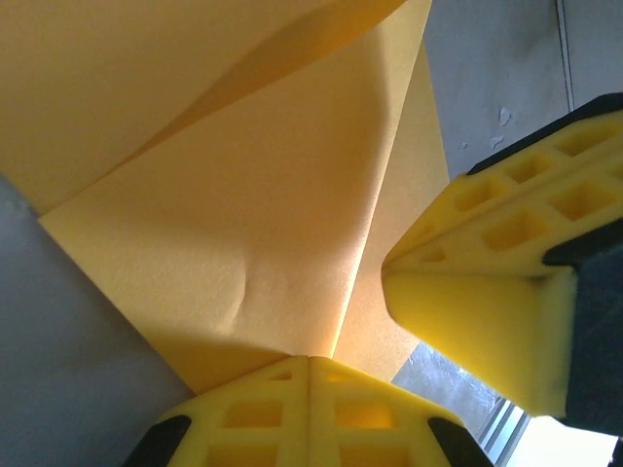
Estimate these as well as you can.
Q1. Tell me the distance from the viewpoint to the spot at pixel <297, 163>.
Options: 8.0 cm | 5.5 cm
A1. 8.0 cm

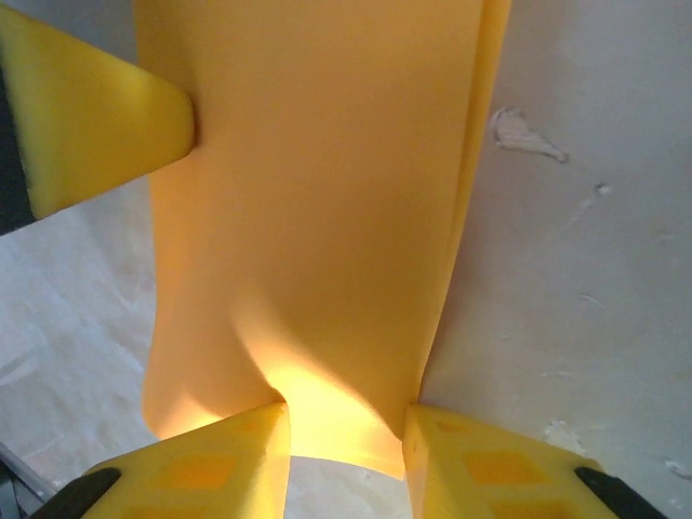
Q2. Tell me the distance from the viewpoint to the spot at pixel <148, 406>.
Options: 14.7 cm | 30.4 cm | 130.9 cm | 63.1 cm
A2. 14.7 cm

